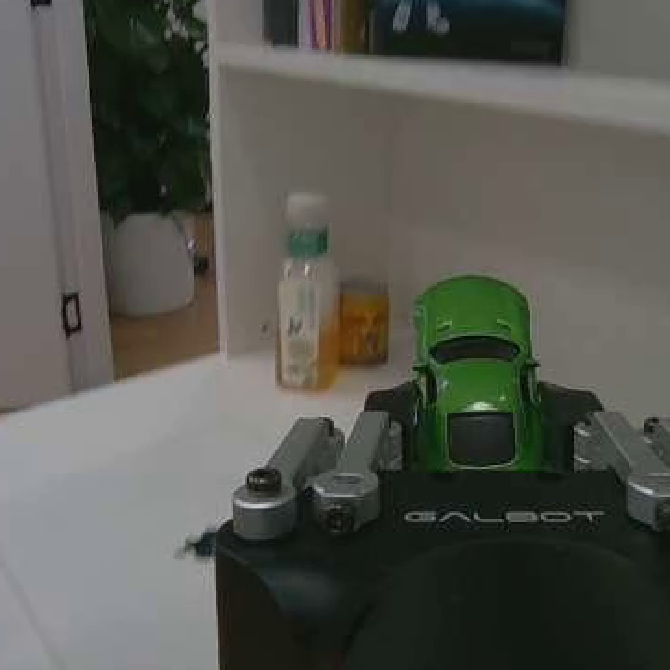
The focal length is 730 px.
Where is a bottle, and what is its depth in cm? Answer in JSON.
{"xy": [303, 318], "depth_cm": 72.5}
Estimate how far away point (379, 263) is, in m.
0.94
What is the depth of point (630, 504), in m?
0.13
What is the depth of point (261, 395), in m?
0.74
